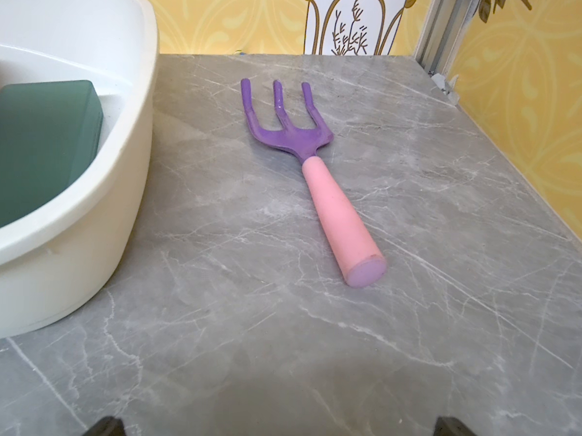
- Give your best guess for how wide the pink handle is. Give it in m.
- 0.023 metres
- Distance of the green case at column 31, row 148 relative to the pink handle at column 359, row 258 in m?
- 0.223 metres
